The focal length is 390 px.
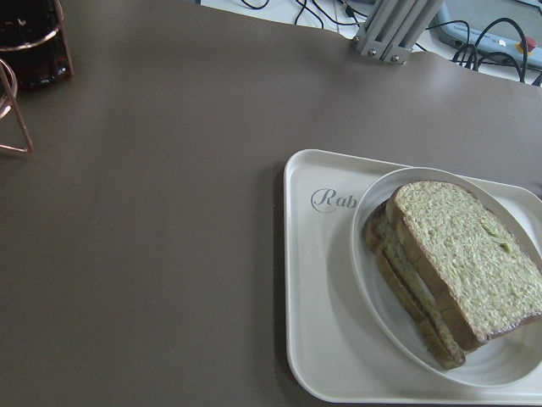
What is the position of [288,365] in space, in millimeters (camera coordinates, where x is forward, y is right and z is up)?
(292, 13, -118)

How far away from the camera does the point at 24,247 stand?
0.283 meters

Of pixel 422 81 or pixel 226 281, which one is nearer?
pixel 226 281

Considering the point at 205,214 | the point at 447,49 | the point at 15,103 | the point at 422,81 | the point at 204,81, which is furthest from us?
the point at 447,49

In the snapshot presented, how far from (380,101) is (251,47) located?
16.2 centimetres

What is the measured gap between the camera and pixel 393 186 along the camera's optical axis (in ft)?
1.306

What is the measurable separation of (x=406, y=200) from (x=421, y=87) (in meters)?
0.227

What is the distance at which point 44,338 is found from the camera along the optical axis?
0.259 meters

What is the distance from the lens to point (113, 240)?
302mm

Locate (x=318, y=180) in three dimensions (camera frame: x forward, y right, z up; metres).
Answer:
(0.381, 0.046, 0.025)

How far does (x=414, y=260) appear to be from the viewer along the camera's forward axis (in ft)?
1.019

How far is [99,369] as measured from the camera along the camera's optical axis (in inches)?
10.20

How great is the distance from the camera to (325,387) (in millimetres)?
287

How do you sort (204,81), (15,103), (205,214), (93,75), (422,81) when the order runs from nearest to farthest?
(15,103) → (205,214) → (93,75) → (204,81) → (422,81)

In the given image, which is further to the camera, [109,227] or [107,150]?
[107,150]

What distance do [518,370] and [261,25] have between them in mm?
439

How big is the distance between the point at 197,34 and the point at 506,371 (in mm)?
443

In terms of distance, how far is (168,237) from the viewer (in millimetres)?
315

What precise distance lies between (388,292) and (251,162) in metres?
0.169

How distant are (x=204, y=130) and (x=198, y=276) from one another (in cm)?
14.5

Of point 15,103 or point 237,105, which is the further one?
point 237,105

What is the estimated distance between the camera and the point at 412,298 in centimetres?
32.5

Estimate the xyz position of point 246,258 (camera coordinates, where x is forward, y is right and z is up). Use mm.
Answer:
(324, -21, -43)
